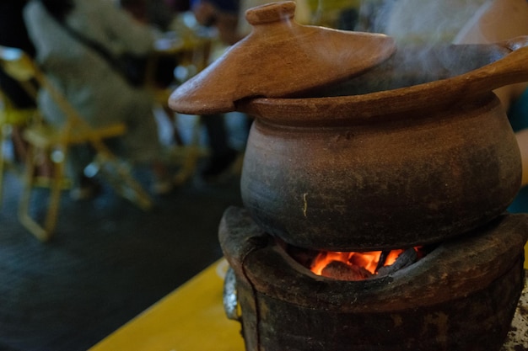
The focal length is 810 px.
Q: Measure the pot belly for me, longest side. Use cm.
A: I'd guess 19.4 centimeters.
Q: What's the camera's distance to the pot belly (cm)?
A: Estimated at 55.3 centimeters.
